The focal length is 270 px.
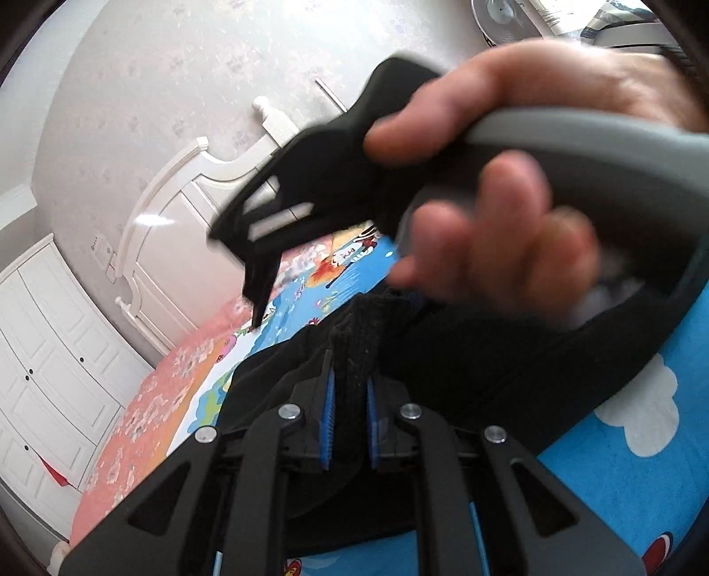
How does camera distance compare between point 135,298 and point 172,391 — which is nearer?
point 172,391

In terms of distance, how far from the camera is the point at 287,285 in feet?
2.194

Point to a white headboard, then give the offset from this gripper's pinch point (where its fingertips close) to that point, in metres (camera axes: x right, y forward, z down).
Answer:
(186,207), offset (-0.722, 0.840, -0.402)

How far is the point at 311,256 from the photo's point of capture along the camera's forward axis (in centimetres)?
69.6

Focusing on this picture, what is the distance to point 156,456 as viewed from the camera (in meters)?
0.396

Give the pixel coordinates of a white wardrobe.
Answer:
[49,354]

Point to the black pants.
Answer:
(465, 377)

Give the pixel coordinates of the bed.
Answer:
[145,430]

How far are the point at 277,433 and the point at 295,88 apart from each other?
1.050m

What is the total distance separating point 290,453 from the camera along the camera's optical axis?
0.219 ft

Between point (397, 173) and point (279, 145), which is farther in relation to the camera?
point (279, 145)

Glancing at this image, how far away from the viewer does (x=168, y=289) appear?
1.183m

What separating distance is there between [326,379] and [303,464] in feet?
0.126

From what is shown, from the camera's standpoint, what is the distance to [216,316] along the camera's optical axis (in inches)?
41.48

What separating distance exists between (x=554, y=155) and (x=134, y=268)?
5.469 ft

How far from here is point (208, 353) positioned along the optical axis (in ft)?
2.439

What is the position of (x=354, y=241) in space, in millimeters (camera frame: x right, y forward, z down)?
(-3, 554, -106)

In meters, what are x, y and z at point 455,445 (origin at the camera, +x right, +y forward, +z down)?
(0.028, 0.065, 0.043)

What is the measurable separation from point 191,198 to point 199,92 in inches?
18.26

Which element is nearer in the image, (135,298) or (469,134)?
(469,134)

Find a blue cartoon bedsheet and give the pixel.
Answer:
(620, 469)

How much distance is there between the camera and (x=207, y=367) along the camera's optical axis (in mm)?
605
